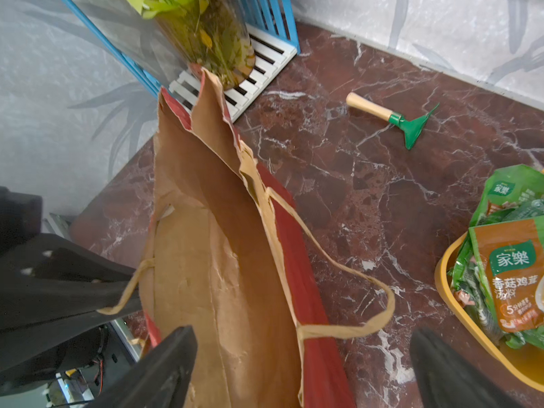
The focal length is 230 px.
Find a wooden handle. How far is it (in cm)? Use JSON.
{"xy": [357, 101], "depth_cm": 43.1}
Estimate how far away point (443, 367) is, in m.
0.074
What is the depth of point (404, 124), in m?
0.413
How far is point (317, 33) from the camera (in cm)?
54.1
